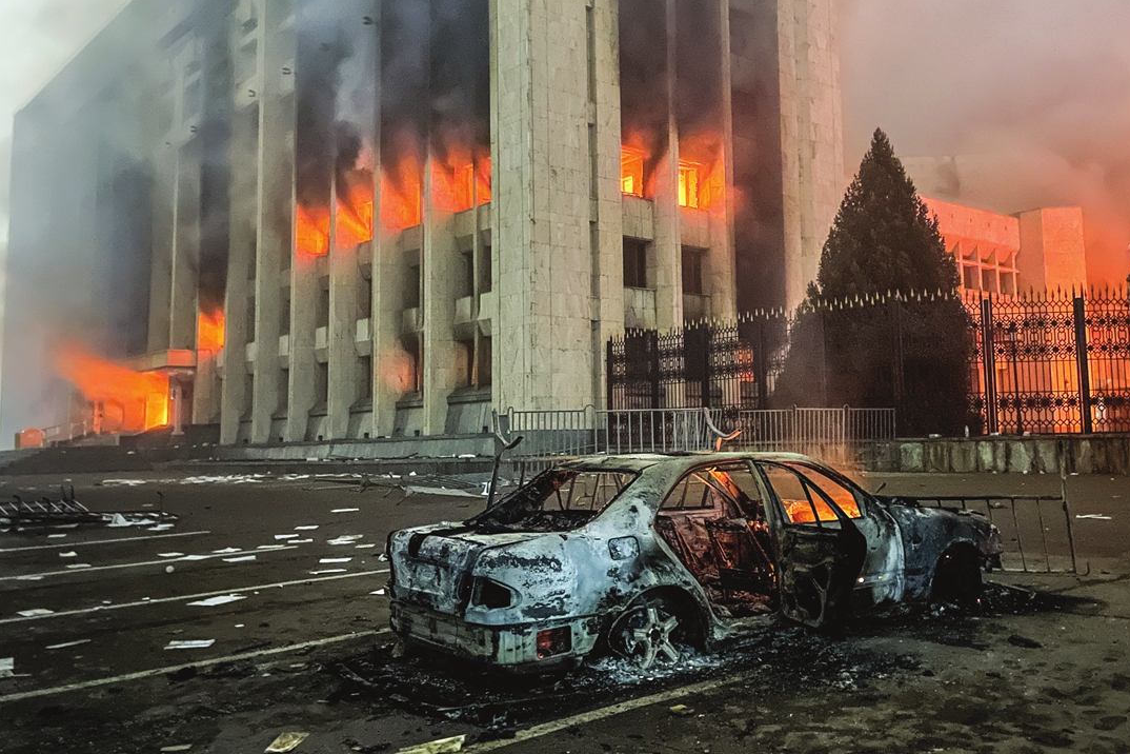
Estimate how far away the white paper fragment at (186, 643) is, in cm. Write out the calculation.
Edge pixels: (166, 645), (213, 643)
True size: about 30.2 cm
Apparent size = sqrt((213 - 166)^2 + (645 - 643)^2) = 47 px
Focal length: about 870 px
Depth = focal length * true size / apparent size = 870 * 30.2 / 47 = 559.0 cm
